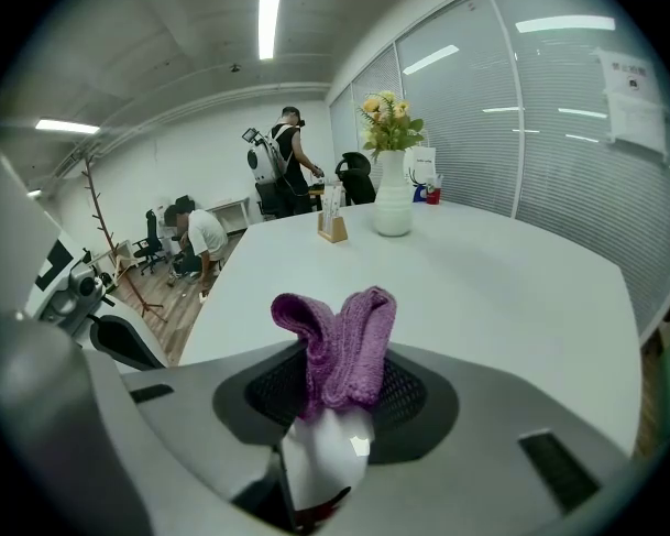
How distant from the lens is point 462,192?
3.317 ft

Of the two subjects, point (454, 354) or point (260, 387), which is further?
point (454, 354)

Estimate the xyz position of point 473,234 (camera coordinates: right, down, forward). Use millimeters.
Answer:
(373, -86, 366)

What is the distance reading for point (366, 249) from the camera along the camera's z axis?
1.152ft

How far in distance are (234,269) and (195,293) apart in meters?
1.972

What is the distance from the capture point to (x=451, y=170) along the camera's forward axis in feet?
3.378

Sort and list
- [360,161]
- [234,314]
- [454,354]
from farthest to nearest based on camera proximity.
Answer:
[360,161], [234,314], [454,354]

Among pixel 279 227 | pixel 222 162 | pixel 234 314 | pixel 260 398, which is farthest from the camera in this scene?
pixel 222 162

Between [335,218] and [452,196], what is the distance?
4.191 feet

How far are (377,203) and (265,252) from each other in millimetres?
305

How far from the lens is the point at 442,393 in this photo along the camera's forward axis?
0.048 metres

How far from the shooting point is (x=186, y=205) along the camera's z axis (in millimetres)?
2645

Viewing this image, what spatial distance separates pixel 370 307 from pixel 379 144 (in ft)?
1.280

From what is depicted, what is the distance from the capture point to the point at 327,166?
3352 mm

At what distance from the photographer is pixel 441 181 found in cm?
65.6

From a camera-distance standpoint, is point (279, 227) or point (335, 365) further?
point (279, 227)

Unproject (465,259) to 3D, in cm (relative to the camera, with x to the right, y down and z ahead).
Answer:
(25.1, -1.5, 27.1)

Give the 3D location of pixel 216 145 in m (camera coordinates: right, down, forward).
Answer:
(-2.439, -2.472, 2.493)

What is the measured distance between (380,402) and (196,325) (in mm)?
258

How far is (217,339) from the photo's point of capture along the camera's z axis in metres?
0.175

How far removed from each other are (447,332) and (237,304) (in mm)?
284

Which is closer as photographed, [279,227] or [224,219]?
[279,227]

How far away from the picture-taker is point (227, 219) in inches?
124.30
